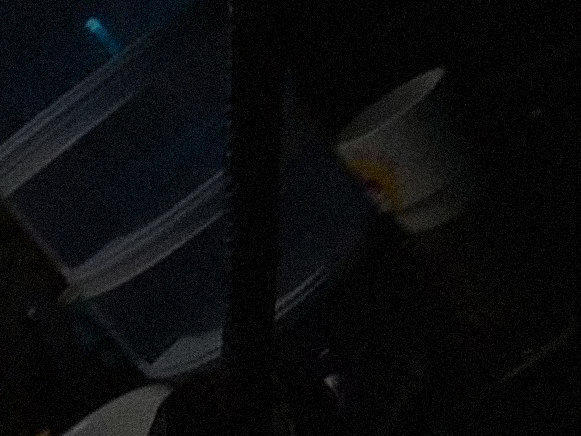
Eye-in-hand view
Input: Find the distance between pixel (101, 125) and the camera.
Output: 58.5 cm or so.
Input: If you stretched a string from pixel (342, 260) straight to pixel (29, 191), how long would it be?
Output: Somewhere around 23.6 cm.
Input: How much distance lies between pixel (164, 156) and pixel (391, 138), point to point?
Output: About 16.1 cm, straight-line.
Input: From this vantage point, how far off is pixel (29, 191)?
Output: It's 60.3 cm away.
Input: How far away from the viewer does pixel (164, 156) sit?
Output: 59.2 cm, roughly.
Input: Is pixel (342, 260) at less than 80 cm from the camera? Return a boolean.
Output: True
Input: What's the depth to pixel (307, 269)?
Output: About 58.8 cm.
